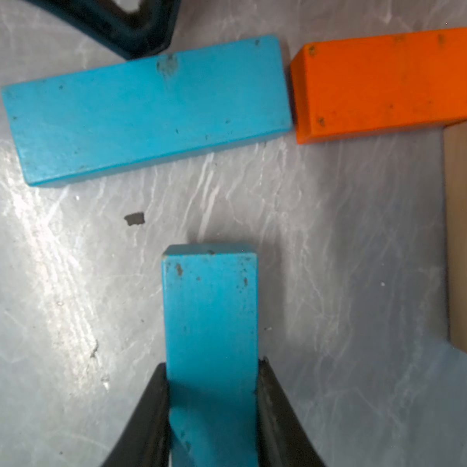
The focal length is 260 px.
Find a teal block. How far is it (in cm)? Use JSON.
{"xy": [136, 114], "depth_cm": 8.4}
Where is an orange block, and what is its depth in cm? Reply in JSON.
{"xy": [401, 81], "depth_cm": 9.1}
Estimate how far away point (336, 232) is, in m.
0.11
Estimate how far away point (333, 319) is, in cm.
11.2
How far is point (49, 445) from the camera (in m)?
0.11
